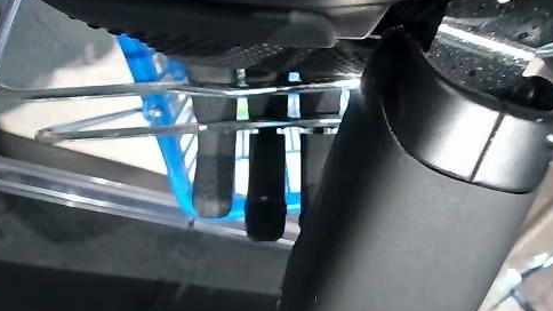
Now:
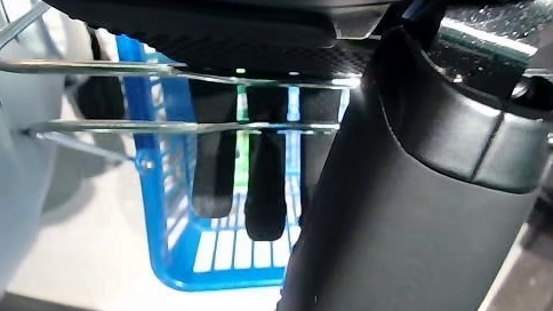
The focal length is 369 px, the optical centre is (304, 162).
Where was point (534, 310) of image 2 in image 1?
[549, 190]
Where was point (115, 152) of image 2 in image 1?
out of view
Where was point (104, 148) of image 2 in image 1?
out of view
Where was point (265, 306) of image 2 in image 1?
hidden
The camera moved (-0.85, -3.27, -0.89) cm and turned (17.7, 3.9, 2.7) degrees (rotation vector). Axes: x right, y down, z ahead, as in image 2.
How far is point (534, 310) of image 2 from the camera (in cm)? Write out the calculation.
Same point in image 1: (549, 190)
Lens distortion: small
Without the rotation = (549, 190) rotated by (-17.7, -3.9, -2.7) degrees = (533, 296)
Shift in y = 296 - 310 = -14 px
Pixels from centre = 296 - 162 = 134 px
Depth = (focal length · move down - pixels from centre · move ahead) / shift = (369 · (-3.27) - 134 · (-0.89)) / (-14) = (-1206.63 - (-119.26)) / (-14) = -1087.37 / (-14) = 77.7 cm
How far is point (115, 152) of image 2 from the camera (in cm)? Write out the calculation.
Same point in image 1: out of view, so can't triangulate
Depth ≈ 50.2 cm
